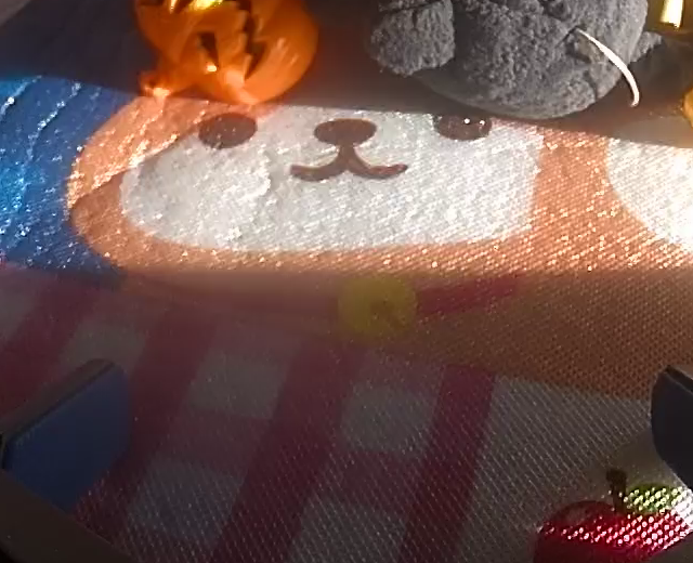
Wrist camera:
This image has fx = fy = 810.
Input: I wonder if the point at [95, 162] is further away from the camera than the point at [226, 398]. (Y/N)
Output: Y
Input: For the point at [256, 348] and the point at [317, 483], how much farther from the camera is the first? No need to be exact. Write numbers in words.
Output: two centimetres
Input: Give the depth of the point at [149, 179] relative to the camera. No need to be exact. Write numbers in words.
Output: twenty-one centimetres
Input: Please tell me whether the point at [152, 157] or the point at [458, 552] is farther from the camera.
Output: the point at [152, 157]
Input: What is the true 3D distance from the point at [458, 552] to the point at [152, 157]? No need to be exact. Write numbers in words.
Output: thirteen centimetres
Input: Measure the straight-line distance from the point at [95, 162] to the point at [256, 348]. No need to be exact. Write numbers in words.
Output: eight centimetres
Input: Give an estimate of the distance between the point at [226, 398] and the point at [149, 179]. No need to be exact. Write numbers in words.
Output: seven centimetres
